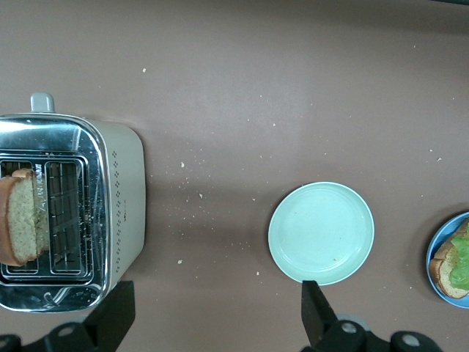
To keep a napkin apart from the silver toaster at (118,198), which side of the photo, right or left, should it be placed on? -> right
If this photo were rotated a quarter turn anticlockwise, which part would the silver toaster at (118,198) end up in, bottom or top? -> bottom
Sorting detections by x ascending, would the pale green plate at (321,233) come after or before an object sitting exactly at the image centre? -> after
